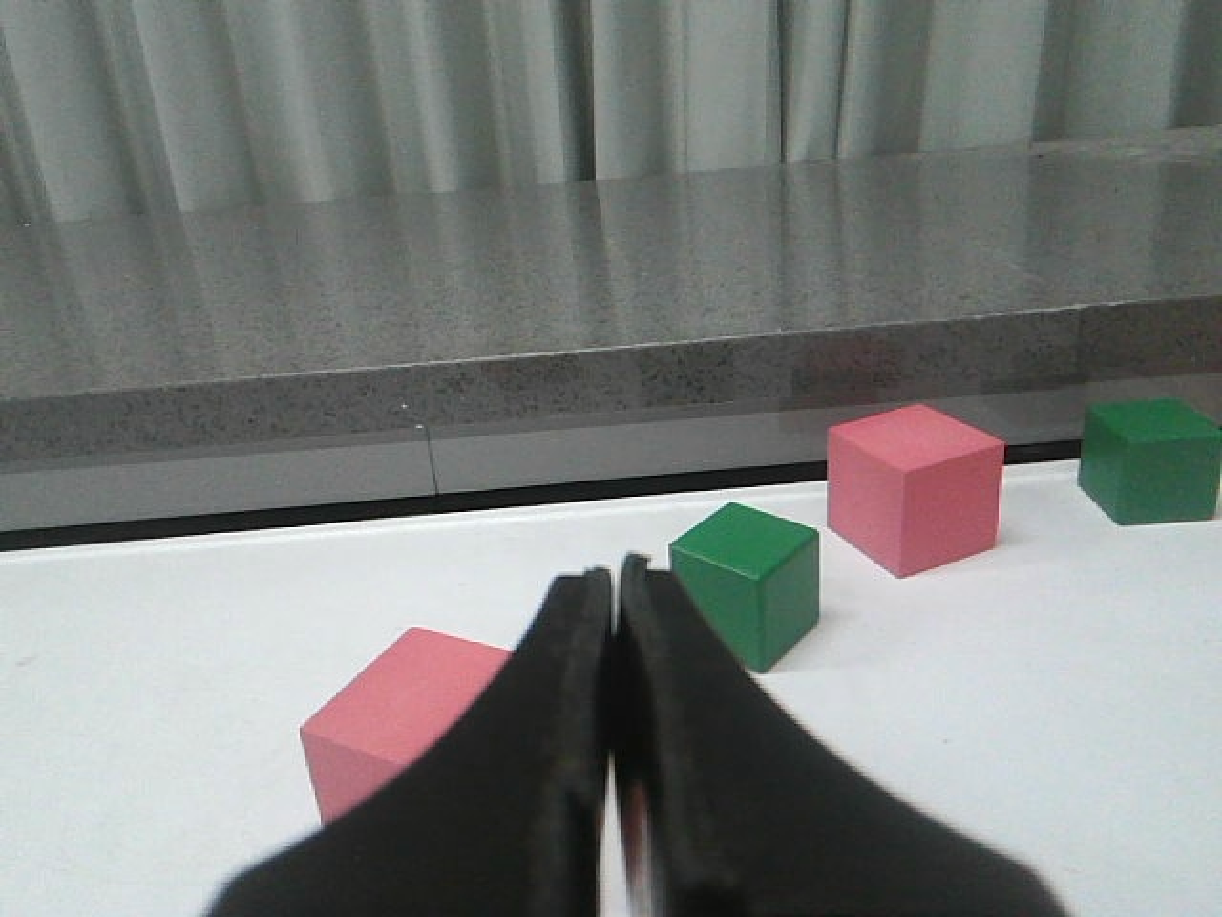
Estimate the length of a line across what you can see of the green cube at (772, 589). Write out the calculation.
Physical span ≈ 6.6 cm
Edge pixels: (711, 514), (806, 631)
Span in the image = √((806 - 711)² + (631 - 514)²) = 151 px
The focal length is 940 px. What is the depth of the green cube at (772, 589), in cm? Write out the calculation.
Distance from the camera = focal length · physical span / span in the image = 940 · 6.6 / 151 = 41.1 cm
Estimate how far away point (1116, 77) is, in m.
1.174
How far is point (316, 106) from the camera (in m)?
1.120
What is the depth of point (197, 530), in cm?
57.2
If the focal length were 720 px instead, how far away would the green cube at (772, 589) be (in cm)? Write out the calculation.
Distance from the camera = focal length · physical span / span in the image = 720 · 6.6 / 151 = 31.5 cm
